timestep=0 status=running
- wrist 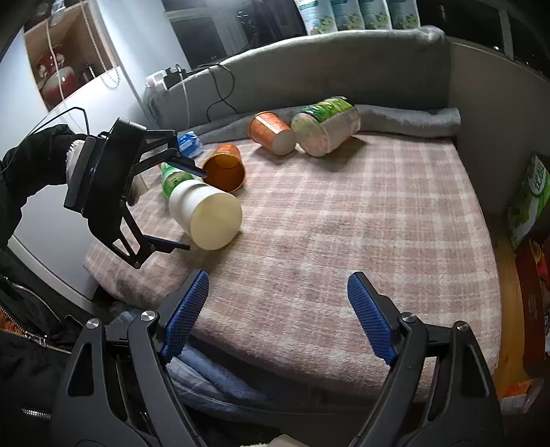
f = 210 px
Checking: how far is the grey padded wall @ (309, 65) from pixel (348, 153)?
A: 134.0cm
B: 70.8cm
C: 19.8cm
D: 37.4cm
C

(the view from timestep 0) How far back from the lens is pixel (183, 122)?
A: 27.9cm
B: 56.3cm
B

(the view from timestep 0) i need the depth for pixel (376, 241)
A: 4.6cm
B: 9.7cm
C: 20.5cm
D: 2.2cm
C

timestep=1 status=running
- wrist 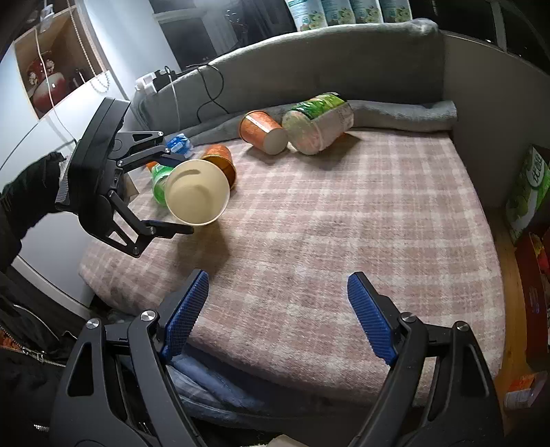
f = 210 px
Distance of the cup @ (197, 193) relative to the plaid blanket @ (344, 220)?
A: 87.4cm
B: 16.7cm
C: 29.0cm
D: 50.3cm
B

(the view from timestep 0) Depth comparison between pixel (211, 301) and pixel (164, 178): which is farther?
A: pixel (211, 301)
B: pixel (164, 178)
B

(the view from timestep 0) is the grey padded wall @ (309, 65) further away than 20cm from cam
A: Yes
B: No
A

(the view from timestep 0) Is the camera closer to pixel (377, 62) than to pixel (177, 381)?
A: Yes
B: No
B

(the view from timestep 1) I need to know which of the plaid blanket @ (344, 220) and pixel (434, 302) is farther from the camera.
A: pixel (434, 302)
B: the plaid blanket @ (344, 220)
B

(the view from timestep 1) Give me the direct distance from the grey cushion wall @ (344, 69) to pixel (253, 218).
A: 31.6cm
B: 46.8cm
A

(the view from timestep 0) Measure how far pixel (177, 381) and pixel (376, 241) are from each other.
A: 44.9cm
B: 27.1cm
B

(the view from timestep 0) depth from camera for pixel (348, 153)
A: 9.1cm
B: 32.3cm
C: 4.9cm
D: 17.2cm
B

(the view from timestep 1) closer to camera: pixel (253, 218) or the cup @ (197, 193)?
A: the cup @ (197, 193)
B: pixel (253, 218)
A

